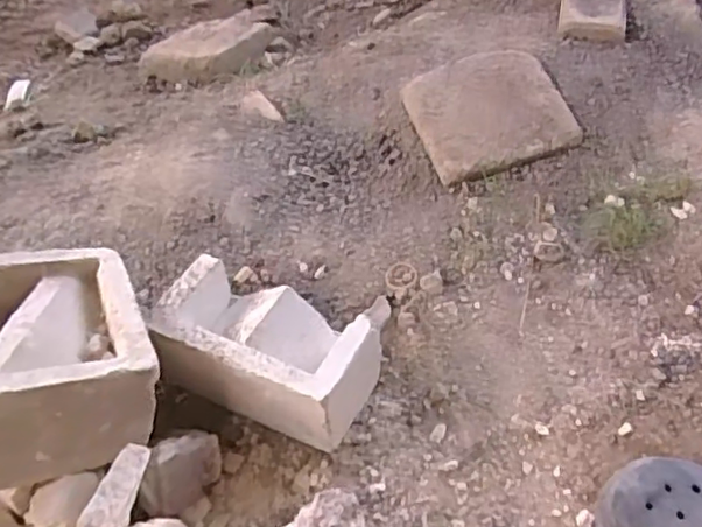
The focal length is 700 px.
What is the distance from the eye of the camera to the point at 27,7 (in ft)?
5.387

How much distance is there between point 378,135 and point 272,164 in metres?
0.147

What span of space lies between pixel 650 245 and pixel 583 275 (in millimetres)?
93

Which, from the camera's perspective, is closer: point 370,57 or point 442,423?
point 442,423

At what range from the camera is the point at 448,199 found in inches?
33.77

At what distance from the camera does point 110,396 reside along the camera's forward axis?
623 mm

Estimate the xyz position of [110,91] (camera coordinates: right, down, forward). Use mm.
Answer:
(-451, -335, 1409)

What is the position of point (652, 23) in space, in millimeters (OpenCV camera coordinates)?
(469, -373, 993)

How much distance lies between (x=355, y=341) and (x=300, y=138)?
0.429 metres

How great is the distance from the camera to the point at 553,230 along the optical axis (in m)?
0.823

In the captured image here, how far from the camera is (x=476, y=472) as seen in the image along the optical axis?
0.676 m

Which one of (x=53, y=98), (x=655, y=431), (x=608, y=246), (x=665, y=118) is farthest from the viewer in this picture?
(x=53, y=98)

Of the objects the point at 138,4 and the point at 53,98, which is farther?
the point at 138,4

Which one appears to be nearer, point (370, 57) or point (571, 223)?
point (571, 223)

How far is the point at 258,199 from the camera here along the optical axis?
906mm

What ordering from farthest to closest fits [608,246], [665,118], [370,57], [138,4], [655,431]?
[138,4], [370,57], [665,118], [608,246], [655,431]

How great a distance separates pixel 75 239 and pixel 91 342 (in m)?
0.268

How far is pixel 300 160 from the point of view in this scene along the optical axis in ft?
3.188

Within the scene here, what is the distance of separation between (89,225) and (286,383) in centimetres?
39.0

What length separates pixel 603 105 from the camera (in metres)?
0.893

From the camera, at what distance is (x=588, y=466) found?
65.3 cm

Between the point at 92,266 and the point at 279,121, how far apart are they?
38.5 cm

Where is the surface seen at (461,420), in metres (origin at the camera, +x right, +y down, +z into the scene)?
(0.113, 0.155, 0.708)
